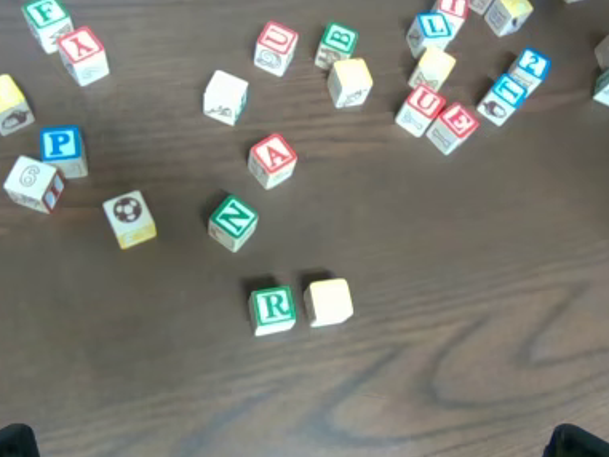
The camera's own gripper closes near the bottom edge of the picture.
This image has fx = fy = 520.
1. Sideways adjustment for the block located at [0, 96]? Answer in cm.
22.9 cm to the left
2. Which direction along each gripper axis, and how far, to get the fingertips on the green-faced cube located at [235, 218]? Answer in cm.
4.0 cm to the left; 7.1 cm down; 32.0 cm forward
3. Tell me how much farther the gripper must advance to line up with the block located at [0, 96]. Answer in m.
about 0.361 m
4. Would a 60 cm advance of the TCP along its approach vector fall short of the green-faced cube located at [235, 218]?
no
